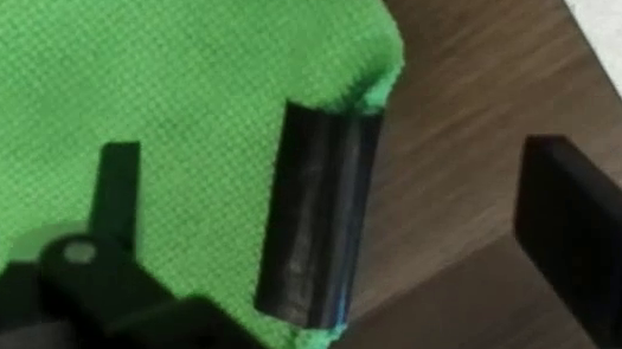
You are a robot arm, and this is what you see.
Which is more close to camera, point column 244, row 94 or point column 78, row 342?
point column 78, row 342
Which is more close to camera, point column 55, row 205 or point column 582, row 269?
point column 582, row 269
Camera-to-point column 578, row 133 range? Answer in centimetres. No need to be exact. Digits only.
20
